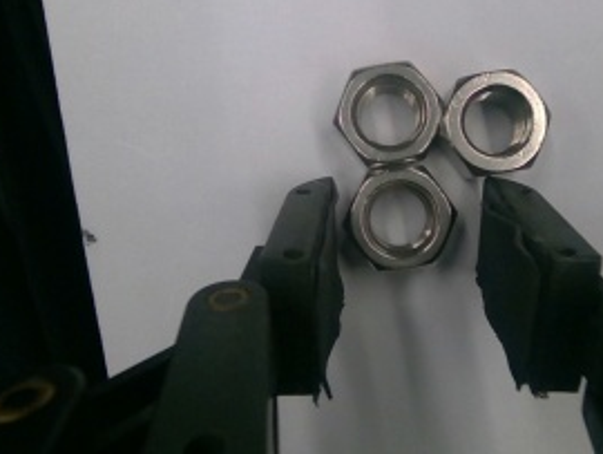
how wide the large steel nut located at x=501, y=88 is? Answer in m.
0.022
So how far away from us is the large steel nut located at x=501, y=88 in this picture? Answer in m.
0.103
